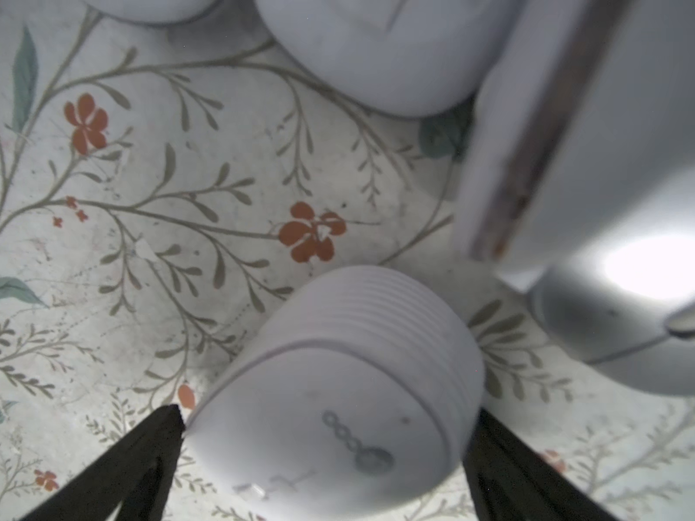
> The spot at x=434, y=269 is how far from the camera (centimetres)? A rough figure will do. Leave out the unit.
9
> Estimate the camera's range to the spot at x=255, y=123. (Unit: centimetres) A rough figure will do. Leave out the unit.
8
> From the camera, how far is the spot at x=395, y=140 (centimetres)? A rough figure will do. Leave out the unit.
8
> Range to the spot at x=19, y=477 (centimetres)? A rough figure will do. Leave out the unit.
14
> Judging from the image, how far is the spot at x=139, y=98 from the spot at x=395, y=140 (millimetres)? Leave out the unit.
74
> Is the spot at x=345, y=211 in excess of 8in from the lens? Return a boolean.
False
